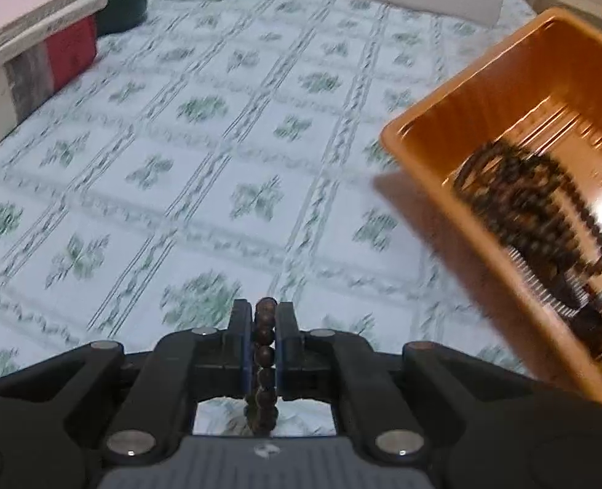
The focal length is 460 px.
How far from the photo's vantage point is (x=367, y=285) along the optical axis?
0.276 meters

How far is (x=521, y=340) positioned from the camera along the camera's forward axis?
25.4cm

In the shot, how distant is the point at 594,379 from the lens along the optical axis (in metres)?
0.199

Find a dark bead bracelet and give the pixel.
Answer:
[266,364]

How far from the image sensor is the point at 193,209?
1.005 feet

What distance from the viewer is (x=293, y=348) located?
105mm

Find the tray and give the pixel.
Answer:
(555, 69)

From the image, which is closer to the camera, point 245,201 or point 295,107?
point 245,201

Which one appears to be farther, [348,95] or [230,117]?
[348,95]

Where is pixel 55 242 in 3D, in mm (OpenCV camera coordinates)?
(-161, 1, 272)

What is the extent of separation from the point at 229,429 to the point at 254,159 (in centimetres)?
21.5

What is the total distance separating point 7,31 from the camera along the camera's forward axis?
0.302 meters

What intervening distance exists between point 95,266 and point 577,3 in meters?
1.650

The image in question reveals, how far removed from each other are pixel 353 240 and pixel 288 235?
0.043 meters

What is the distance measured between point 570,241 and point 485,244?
0.081 meters

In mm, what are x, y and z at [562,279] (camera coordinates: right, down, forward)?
(165, 25, 255)

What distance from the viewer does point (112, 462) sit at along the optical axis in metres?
0.057

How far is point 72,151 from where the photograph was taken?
1.115 ft
